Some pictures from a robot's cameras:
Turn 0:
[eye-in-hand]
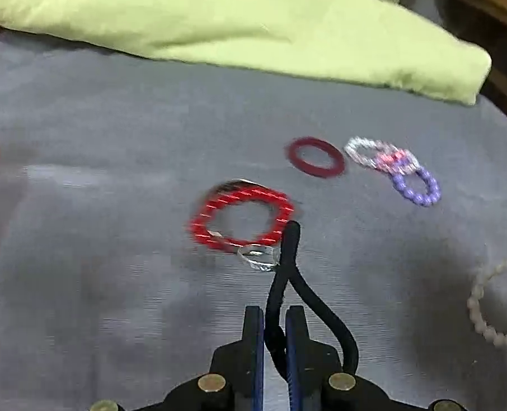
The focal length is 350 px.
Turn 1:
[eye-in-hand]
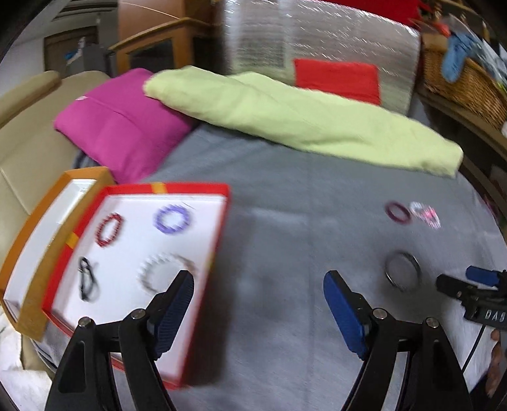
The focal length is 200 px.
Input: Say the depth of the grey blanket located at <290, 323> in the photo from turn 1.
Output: 17.7 centimeters.
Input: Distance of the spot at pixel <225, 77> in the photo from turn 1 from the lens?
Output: 46.4 centimeters.
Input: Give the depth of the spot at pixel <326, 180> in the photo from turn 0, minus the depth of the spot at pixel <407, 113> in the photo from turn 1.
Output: -50.2 centimeters.
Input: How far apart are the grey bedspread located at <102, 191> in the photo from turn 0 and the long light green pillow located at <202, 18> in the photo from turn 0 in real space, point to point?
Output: 26.2 centimeters.
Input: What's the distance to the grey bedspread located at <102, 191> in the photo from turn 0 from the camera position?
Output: 23.8 centimeters.
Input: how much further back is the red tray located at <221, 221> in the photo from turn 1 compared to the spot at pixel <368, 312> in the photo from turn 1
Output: 18.9 centimeters.
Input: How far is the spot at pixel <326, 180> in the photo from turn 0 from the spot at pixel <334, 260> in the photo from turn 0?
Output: 8.1 centimeters.
